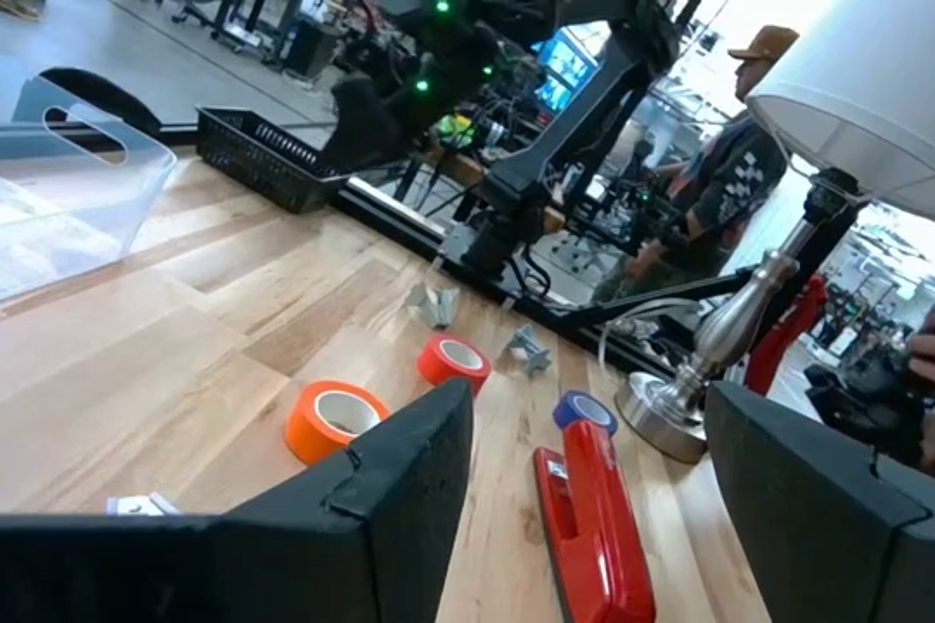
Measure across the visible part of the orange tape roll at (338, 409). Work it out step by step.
True size ≈ 5.8 cm
Edge pixels: (287, 443), (364, 389)
Size in the image = √((364 - 287)² + (443 - 389)²) = 94 px
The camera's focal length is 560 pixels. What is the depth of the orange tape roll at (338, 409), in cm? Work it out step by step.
Depth = focal length × true size / size in the image = 560 × 5.8 / 94 = 34.6 cm
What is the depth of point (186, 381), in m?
0.34
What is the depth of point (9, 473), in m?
0.24
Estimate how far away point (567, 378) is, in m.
0.68
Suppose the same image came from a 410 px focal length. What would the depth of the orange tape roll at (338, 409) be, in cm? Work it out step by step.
Depth = focal length × true size / size in the image = 410 × 5.8 / 94 = 25.3 cm
